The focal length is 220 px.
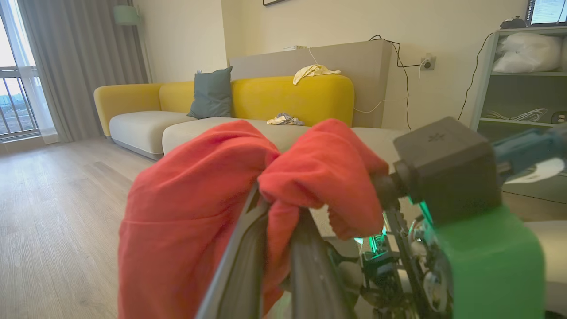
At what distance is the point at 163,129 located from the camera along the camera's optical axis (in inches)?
67.56

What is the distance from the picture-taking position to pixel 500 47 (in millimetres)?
1113

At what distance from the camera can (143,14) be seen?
9.577 feet

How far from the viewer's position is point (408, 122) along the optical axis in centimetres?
160.5

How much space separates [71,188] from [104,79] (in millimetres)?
2085

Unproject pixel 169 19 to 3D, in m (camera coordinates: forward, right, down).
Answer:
(2.616, -1.376, -1.647)

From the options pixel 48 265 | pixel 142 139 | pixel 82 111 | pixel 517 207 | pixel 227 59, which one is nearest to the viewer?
pixel 48 265

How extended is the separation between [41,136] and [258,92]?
109.07 inches

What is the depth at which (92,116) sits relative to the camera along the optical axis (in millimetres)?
2766

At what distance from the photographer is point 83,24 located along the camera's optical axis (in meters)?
2.556

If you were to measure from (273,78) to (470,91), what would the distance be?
131.9 cm

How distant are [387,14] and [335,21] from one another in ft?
1.344

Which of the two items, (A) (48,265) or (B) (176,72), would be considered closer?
(A) (48,265)

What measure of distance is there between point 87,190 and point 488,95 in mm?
2542

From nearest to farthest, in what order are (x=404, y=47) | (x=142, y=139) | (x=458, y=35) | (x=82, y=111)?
(x=458, y=35) → (x=404, y=47) → (x=142, y=139) → (x=82, y=111)

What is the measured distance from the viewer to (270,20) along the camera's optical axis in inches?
84.05

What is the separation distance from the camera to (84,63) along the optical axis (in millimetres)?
2633

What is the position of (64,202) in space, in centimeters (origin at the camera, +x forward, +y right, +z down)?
(125.3, -130.8, 29.8)

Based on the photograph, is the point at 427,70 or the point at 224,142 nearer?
the point at 224,142

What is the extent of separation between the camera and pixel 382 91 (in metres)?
1.530

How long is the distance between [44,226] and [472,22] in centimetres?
265.5

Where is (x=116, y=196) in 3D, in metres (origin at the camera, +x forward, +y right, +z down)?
(1.313, -1.016, 0.267)

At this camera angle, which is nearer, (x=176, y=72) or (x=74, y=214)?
(x=74, y=214)
